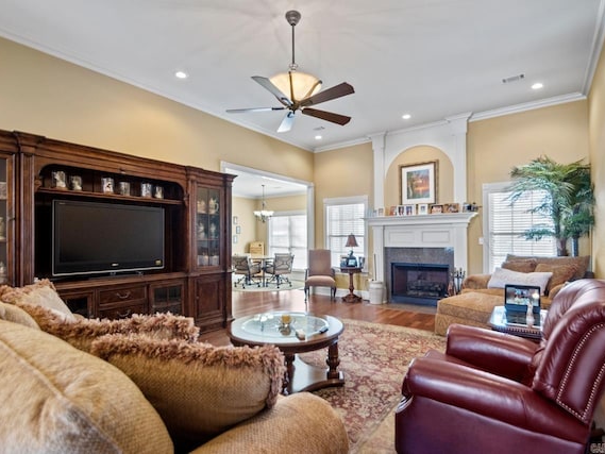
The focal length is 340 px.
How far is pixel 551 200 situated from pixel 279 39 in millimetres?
4154

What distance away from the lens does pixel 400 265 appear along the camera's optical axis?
649 centimetres

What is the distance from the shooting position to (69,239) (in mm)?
3543

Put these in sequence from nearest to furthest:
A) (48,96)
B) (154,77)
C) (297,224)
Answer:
(48,96) < (154,77) < (297,224)

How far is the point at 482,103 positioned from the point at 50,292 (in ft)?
18.9

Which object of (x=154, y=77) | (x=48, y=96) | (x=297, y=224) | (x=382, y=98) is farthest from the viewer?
(x=297, y=224)

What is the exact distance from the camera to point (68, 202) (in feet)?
11.7

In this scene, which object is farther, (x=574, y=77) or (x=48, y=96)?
(x=574, y=77)

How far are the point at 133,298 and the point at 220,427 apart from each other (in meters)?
3.29

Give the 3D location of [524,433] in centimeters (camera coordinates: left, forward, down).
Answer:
(-96, 148, 89)

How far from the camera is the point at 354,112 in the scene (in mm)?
5477

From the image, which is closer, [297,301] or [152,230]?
[152,230]

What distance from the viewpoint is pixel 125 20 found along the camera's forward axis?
315 centimetres

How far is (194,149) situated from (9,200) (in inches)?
93.2

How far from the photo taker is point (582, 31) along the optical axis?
3.39m

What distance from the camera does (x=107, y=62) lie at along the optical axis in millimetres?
3851

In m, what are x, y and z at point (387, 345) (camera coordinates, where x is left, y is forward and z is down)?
(-0.99, 3.96, 1.37)

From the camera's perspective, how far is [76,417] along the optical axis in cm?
58

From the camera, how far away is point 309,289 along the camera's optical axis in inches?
298

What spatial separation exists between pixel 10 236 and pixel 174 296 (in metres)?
1.77

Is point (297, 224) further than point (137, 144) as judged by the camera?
Yes

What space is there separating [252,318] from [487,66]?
3942 mm

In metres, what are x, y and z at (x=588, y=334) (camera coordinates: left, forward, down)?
(-1.10, 1.31, 0.41)
